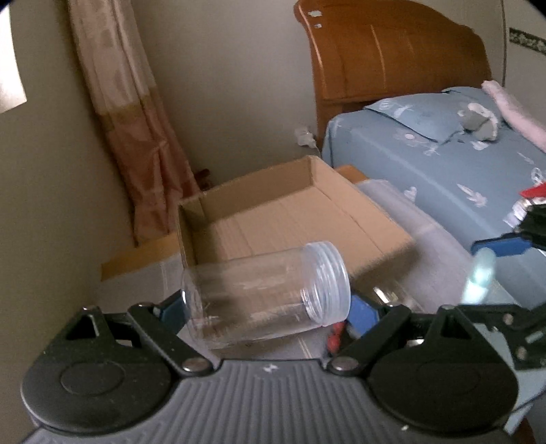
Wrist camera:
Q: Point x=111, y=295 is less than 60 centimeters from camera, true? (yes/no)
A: Yes.
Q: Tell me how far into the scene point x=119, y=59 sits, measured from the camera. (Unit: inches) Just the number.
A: 20
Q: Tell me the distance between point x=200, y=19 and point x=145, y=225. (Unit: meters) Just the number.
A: 0.87
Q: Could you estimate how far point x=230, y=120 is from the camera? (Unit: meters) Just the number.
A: 1.11
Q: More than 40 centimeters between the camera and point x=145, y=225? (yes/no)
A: Yes.
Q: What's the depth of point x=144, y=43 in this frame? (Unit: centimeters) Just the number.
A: 75
